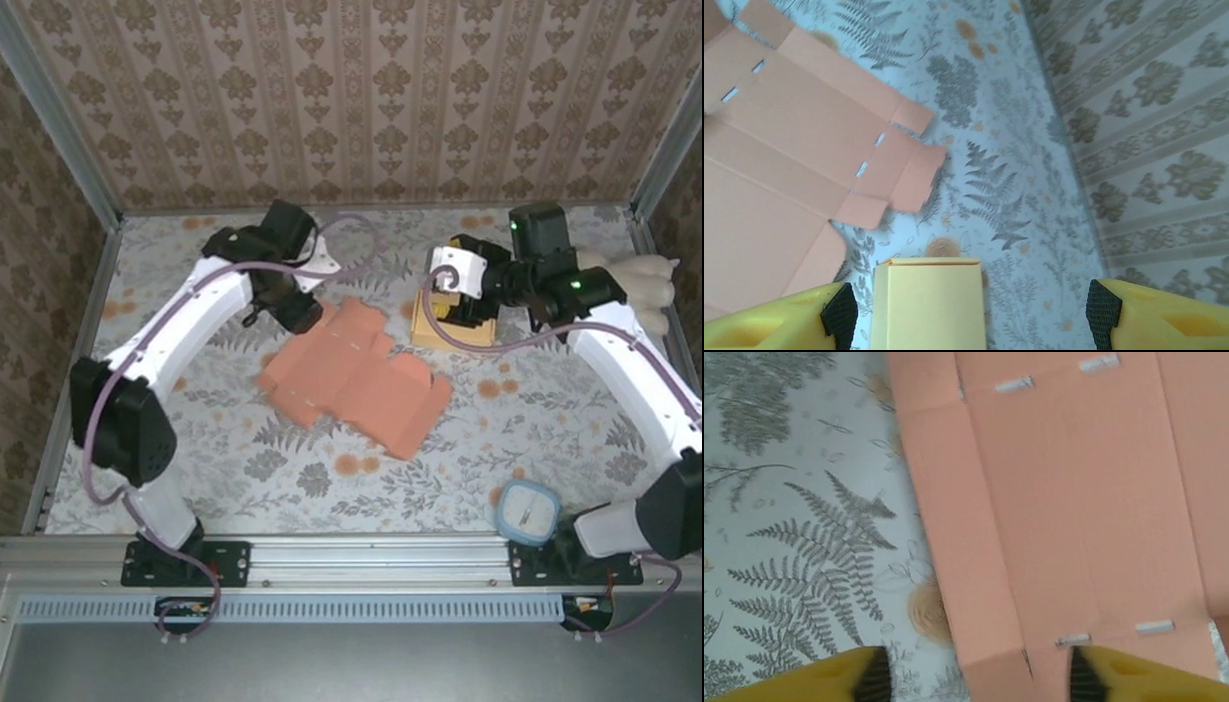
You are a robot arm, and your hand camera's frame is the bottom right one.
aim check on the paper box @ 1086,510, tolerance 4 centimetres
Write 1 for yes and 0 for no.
0
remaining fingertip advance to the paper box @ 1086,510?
around 15.2 centimetres
